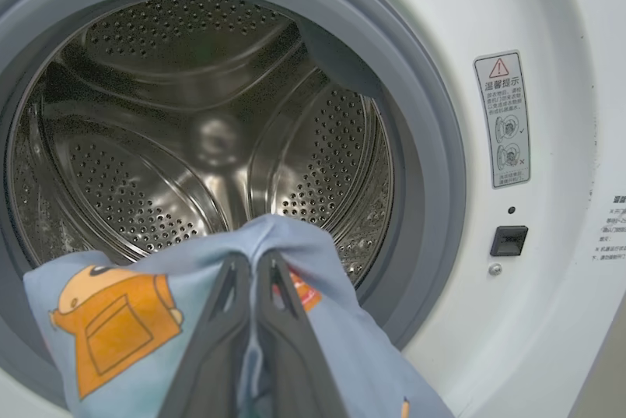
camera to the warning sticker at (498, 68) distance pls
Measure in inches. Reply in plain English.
From where the picture was taken, the warning sticker at (498, 68) is about 8.1 inches away.

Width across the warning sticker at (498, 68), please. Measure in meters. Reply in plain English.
The physical width of the warning sticker at (498, 68) comes out to 0.024 meters.

